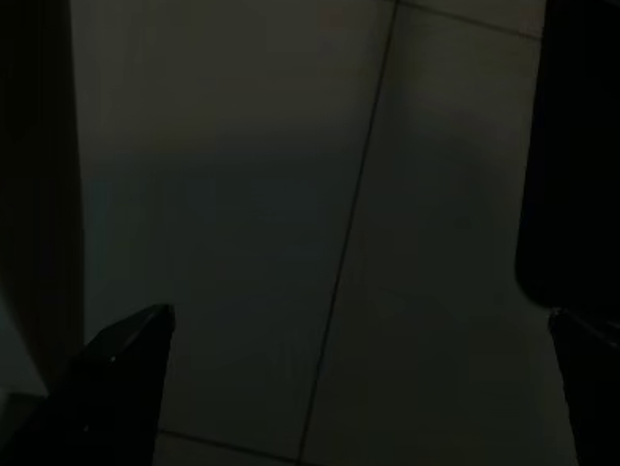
Along the camera's viewing axis, the spot at pixel (447, 62) is 83 centimeters out.
The spot at pixel (354, 117) has a depth from the camera of 80 centimeters.
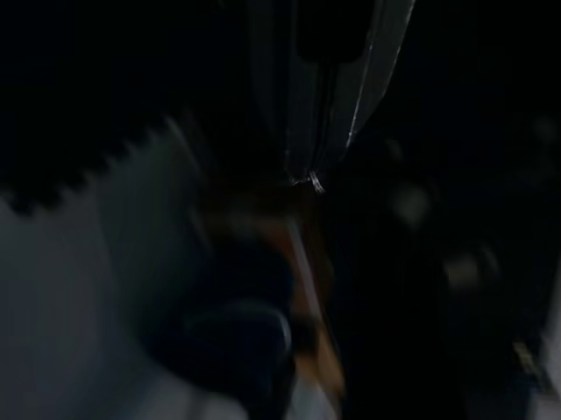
Along the camera's viewing axis, the spot at pixel (163, 383) is 90 centimeters out.
The spot at pixel (211, 211) has a depth from the camera of 93 centimeters.
